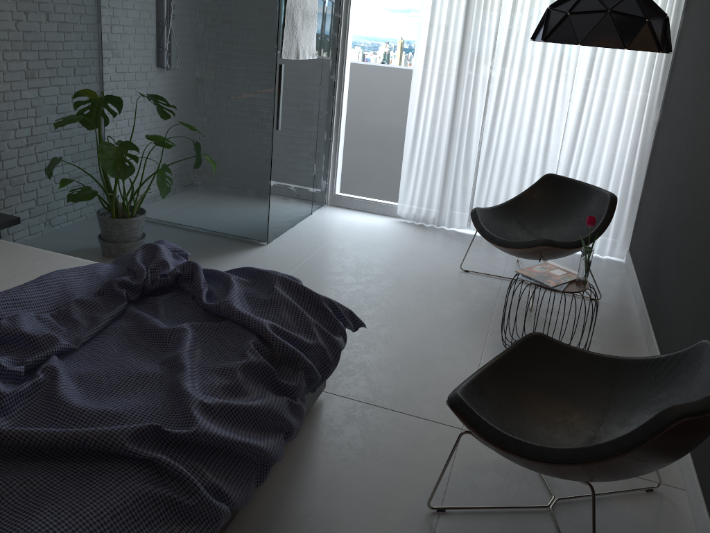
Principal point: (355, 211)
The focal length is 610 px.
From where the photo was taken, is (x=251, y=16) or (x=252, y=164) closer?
(x=251, y=16)

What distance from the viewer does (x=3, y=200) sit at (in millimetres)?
3866

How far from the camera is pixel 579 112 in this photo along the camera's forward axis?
4.55 meters

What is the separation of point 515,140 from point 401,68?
110 centimetres

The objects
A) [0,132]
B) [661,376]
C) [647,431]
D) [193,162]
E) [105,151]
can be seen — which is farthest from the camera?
[193,162]

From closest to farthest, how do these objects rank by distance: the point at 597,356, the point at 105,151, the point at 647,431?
the point at 647,431
the point at 597,356
the point at 105,151

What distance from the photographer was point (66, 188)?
4366mm

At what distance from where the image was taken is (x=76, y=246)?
4.08 m

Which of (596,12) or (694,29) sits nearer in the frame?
(596,12)

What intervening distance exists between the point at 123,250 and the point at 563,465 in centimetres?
306

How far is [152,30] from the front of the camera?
4265 mm

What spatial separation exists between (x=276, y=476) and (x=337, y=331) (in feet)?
1.82

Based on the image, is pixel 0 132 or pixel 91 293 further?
pixel 0 132

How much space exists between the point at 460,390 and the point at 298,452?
27.5 inches

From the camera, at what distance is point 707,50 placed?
3310mm

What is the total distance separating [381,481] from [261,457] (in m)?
0.70

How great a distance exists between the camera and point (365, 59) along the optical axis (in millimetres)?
5120

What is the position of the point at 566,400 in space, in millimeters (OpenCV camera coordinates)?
(782, 700, 2269)

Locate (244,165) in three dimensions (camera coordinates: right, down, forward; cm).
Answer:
(-78, -32, 431)

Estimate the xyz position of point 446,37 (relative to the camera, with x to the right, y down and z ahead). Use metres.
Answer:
(0.70, -1.34, 4.71)

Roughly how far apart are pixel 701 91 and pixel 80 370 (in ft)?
10.6

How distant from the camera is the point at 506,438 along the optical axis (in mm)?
1821

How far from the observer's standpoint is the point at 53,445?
1.45 m
